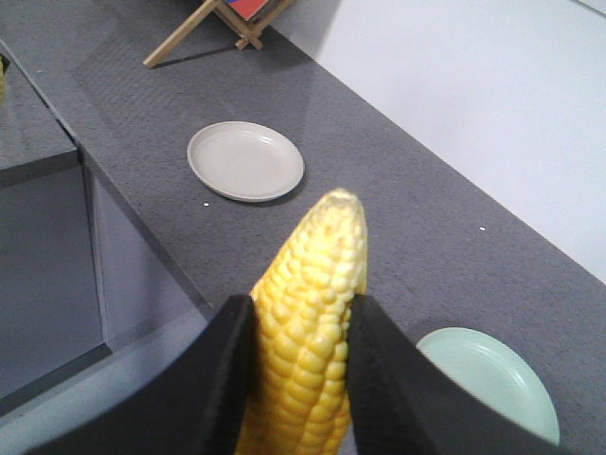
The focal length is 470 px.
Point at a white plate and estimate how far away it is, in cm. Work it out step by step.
Position in the image: (242, 160)
Opposite edges: (190, 143), (300, 180)
Span in pixels = sqrt((300 - 190)**2 + (180 - 143)**2) = 116 px
Actual span ~ 19.5 cm
Distance = focal length * actual span / span in pixels = 470 * 19.5 / 116 = 79.0 cm
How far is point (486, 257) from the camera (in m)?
0.801
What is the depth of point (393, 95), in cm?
100.8
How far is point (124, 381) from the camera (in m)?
1.331
